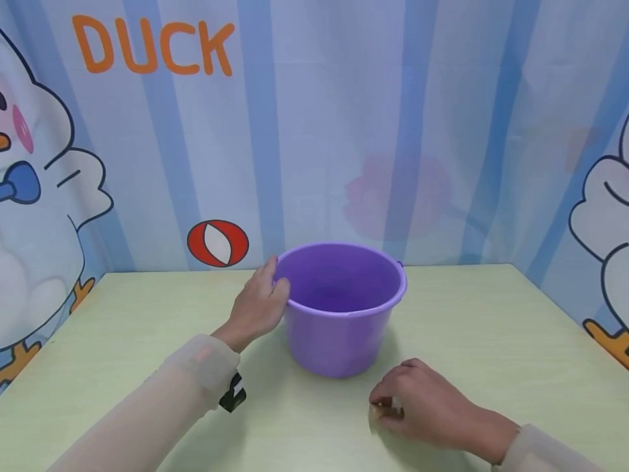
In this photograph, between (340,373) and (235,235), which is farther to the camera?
(235,235)

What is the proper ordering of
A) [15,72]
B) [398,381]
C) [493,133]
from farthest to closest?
1. [493,133]
2. [15,72]
3. [398,381]

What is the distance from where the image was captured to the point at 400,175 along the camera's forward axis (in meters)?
0.715

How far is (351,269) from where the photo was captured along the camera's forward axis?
1.967 feet

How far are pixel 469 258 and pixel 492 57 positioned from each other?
47.4 cm

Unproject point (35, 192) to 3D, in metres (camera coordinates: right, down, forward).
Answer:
(-0.460, -0.080, 0.529)

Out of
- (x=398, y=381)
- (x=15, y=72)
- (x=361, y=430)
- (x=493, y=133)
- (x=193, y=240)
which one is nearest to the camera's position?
(x=398, y=381)

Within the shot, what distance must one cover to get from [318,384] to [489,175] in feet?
1.873

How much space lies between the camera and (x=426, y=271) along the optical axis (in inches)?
32.89

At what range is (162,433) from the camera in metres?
0.299

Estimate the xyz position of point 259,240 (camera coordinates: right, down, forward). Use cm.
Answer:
(-12.9, 1.2, 78.0)

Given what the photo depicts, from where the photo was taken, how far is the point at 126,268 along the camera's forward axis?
80.3 centimetres

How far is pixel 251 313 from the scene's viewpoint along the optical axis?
1.410 ft

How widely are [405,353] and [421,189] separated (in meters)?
0.366

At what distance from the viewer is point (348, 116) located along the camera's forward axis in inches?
25.47

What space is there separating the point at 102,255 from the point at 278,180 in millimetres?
464

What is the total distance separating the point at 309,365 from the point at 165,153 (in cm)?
51.9

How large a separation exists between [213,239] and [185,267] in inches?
4.24

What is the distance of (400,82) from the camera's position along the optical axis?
623 millimetres

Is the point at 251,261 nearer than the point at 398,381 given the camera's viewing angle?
No

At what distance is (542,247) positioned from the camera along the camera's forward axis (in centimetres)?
76.4

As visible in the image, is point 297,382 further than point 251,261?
No

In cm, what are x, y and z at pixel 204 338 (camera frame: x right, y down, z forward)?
(-12.8, 13.1, 38.4)
